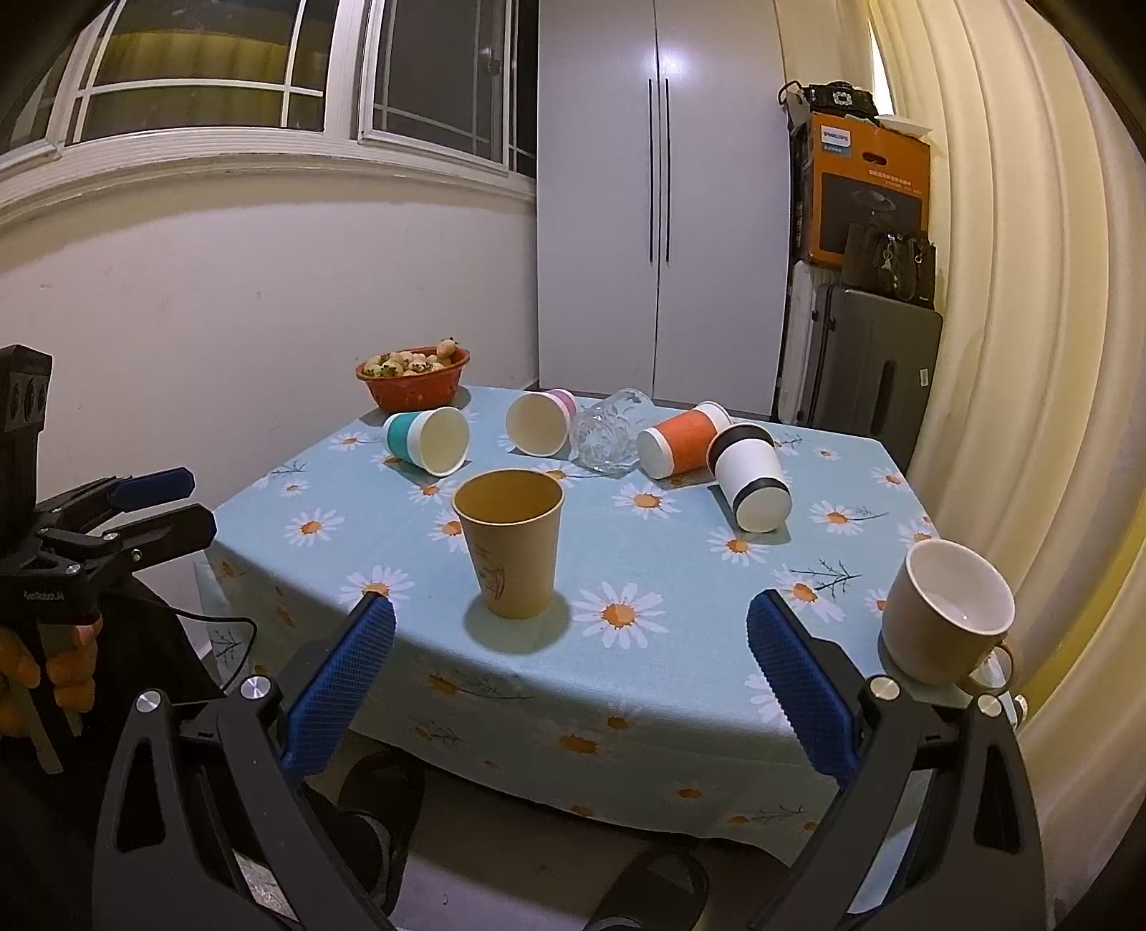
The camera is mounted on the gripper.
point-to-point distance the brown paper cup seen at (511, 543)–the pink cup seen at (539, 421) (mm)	268
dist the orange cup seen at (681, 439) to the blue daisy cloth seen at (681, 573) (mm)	160
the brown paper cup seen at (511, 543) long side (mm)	104
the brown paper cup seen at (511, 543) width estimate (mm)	57
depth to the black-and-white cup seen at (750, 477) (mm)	364
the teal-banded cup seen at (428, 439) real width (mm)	71
